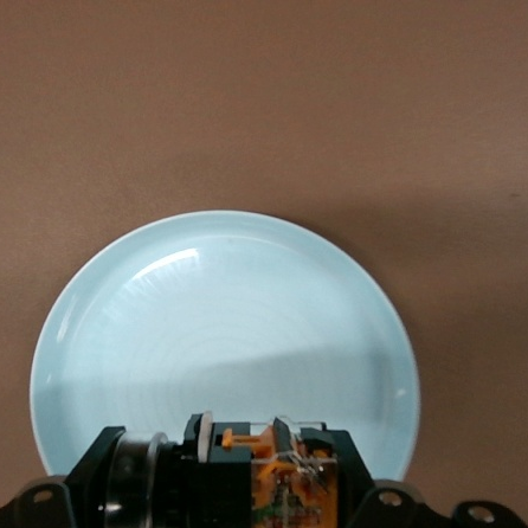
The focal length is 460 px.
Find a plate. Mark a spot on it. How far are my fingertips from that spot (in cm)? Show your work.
Where the fingertips would meet: at (225, 462), depth: about 16.4 cm
Plate: at (233, 314), depth: about 22.7 cm
Ahead = object depth - fingertip depth = 22.7 - 16.4 = 6.3 cm
Right of the fingertips: about 0.0 cm
Down from the fingertips: about -5.0 cm
Distance = sqrt(ahead^2 + right^2 + down^2) = sqrt(6.3^2 + 0.0^2 + (-5.0)^2) = 8.0 cm
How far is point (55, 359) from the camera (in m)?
0.22
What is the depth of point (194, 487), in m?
0.13
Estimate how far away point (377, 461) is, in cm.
22.8
